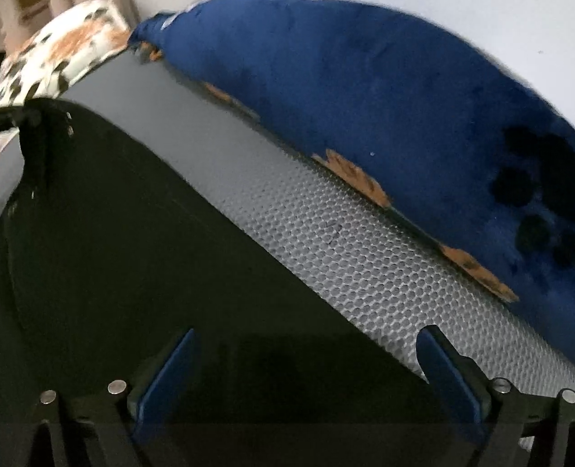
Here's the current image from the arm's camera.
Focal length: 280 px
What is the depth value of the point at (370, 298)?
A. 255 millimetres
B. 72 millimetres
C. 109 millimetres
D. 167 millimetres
D
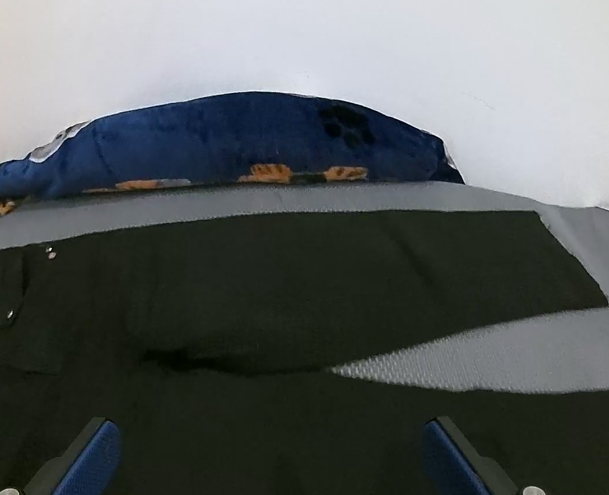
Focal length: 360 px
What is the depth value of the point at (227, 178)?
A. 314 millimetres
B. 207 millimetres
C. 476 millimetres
C
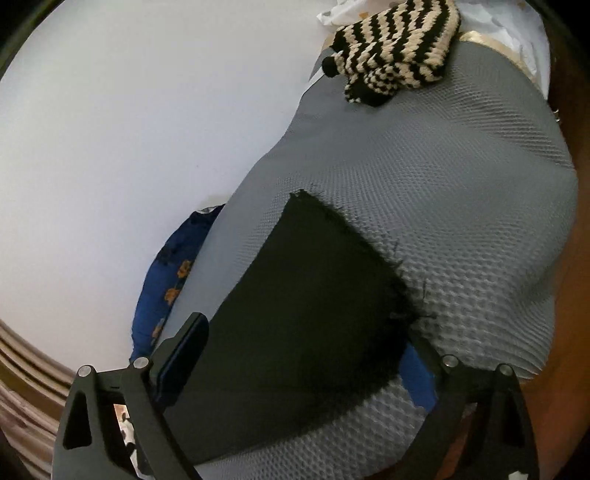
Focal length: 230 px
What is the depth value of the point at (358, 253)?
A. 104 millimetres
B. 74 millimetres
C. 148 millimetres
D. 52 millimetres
C
